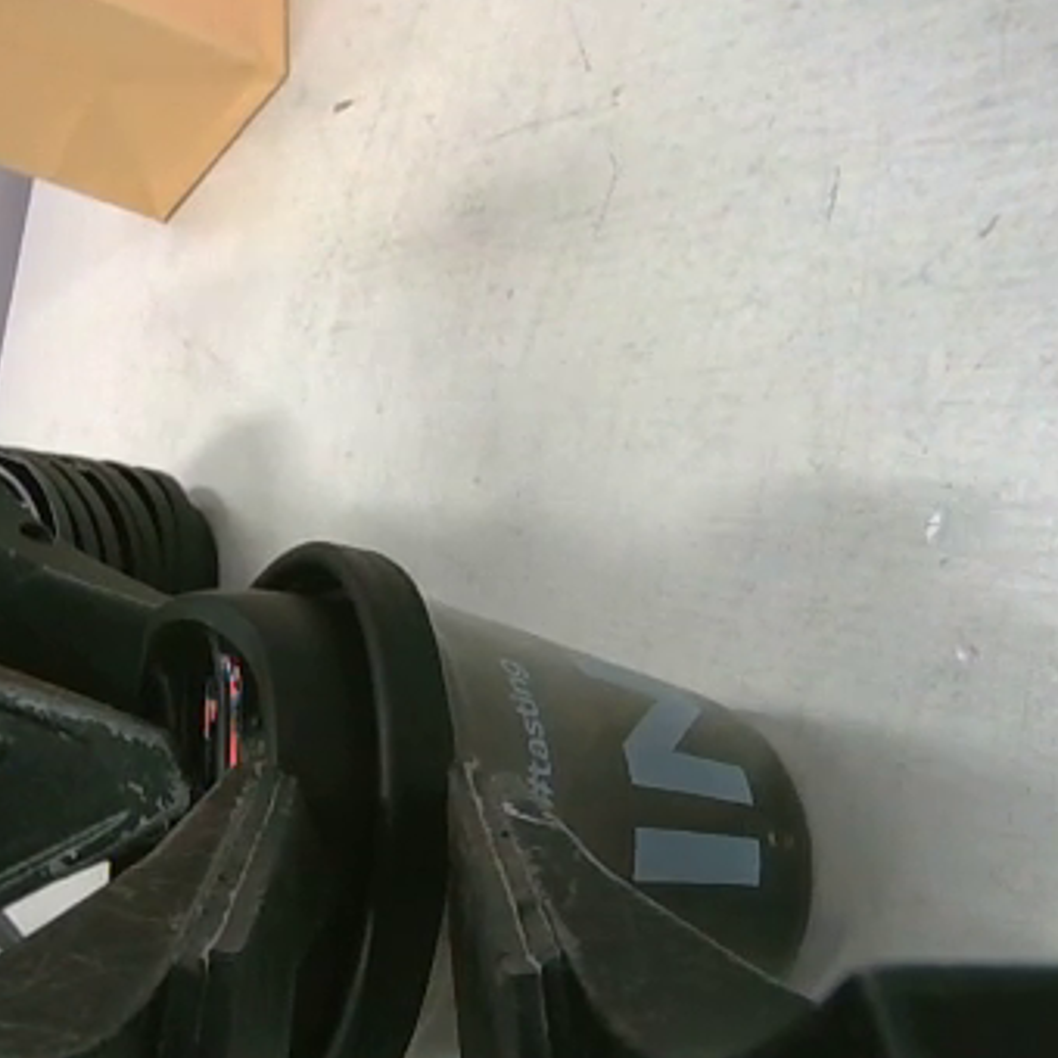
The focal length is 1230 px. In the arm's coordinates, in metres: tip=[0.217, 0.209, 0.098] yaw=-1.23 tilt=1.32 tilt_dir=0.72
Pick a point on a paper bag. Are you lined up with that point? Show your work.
Paper bag: at (63, 17)
Going straight down, the gripper lands at: (410, 754)
Offset right in the image: about -0.244 m
Offset up in the image: about 0.288 m
Image right, in the arm's axes = (cos(yaw), sin(yaw)) = (cos(-1.23), sin(-1.23)) = (0.334, -0.942)
Image up, in the arm's axes = (-sin(yaw), cos(yaw)) = (0.942, 0.334)
Move = offset right * image right + offset up * image up = -0.244 * (0.334, -0.942) + 0.288 * (0.942, 0.334) = (0.190, 0.326) m
New position = tip + move = (0.217, 0.209) + (0.190, 0.326) = (0.407, 0.535) m
Distance to move = sqrt(0.190^2 + 0.326^2) = 0.377 m
Lined up (within 0.02 m)? 0.377 >= 0.02, so no
